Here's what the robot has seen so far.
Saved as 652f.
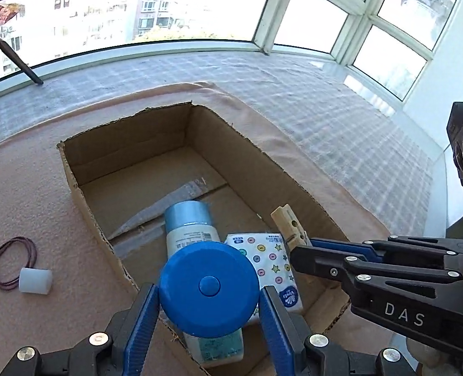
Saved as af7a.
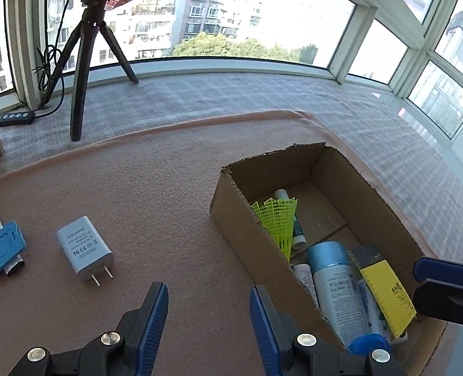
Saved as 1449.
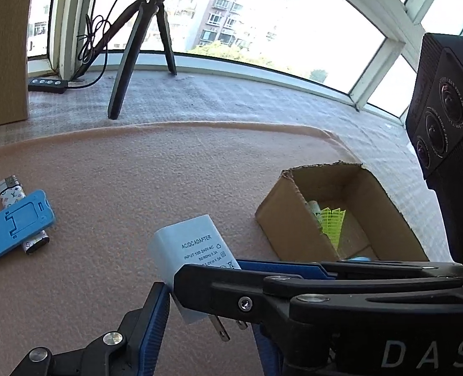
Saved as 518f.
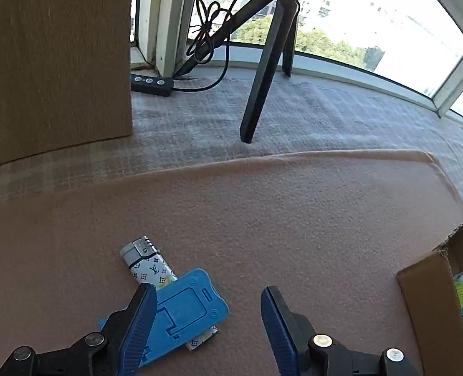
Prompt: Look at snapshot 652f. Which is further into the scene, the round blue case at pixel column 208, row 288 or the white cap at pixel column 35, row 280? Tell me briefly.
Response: It's the white cap.

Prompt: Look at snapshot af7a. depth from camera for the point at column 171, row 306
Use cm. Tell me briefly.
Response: 19.1 cm from the camera.

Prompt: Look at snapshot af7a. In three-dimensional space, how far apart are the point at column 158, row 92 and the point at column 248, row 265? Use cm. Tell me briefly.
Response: Looks like 34.4 cm.

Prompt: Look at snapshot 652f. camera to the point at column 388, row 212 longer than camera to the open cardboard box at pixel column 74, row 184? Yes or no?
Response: Yes

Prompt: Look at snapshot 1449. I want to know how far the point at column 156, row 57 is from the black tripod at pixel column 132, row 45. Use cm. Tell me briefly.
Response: Around 17.5 cm, point to point.

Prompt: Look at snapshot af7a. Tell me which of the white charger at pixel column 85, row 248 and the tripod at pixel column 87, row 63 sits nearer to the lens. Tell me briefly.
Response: It's the white charger.

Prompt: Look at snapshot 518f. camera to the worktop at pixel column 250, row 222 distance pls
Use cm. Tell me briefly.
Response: 20.6 cm from the camera.

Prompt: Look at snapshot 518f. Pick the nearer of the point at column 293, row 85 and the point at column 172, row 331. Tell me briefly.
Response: The point at column 172, row 331, it seems.

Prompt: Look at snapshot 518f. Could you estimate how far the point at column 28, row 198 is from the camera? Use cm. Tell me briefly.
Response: I'd say 16.5 cm.

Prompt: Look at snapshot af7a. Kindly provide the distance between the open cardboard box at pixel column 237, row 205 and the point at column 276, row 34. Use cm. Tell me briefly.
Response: Best guess: 60.4 cm.

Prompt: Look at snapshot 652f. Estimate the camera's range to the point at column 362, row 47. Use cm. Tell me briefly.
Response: Its depth is about 120.2 cm.

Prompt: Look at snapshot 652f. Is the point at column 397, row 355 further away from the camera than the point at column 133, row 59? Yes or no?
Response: No

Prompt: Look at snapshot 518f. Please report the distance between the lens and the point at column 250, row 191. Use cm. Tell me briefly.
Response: About 22.4 cm.

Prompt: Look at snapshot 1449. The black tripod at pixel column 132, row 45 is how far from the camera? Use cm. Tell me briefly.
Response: Maybe 26.9 cm.

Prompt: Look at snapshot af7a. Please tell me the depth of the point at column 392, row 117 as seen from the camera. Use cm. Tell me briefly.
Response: Approximately 80.6 cm.

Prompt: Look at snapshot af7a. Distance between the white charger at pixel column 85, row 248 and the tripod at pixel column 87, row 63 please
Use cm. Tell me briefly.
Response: The distance is about 24.7 cm.

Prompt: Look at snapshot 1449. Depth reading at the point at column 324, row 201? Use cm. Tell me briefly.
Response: 32.3 cm.

